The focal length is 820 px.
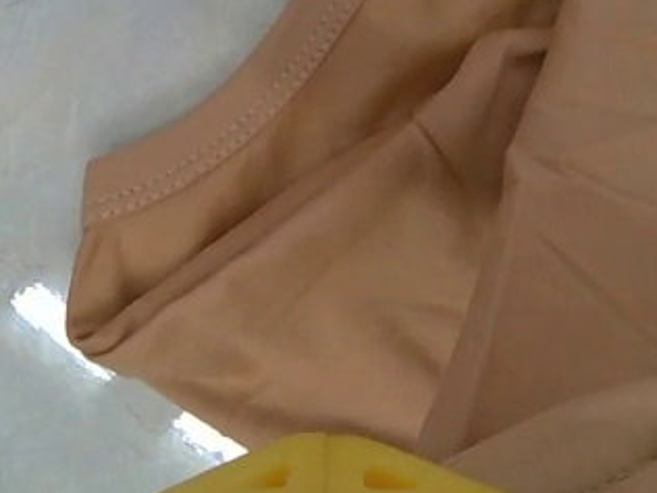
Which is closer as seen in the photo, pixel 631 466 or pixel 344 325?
pixel 631 466

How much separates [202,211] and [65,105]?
40 mm

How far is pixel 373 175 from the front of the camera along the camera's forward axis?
17.3cm

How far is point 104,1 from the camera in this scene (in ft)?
0.584

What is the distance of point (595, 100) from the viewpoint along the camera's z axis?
16.9 centimetres

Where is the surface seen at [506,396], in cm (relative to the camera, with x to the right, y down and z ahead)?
(3.7, 3.1, 17.3)

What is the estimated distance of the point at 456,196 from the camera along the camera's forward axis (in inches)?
7.03

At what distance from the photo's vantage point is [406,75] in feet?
0.586

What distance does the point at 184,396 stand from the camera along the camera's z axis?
18.7 cm

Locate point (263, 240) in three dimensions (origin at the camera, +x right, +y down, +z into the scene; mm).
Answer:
(-14, -2, 175)

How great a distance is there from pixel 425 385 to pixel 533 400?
2.7 centimetres

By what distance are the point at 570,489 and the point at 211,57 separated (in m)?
0.117

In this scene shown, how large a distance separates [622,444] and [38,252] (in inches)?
5.20

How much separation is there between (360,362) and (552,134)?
0.067 meters

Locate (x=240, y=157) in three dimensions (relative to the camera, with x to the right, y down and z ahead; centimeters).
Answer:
(-1.9, -2.0, 17.9)

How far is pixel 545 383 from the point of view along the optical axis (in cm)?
17.3

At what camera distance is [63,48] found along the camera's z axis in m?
0.180

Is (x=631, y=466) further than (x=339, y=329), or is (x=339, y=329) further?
(x=339, y=329)

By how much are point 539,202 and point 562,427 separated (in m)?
0.045

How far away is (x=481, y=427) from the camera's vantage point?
0.568ft
